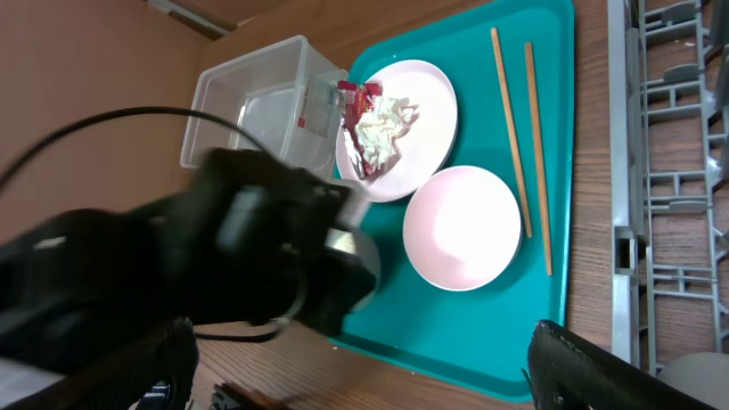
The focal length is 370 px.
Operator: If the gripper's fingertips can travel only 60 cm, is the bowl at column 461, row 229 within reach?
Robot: yes
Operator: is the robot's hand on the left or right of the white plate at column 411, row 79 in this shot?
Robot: left
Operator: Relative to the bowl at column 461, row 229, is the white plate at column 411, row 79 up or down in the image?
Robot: up
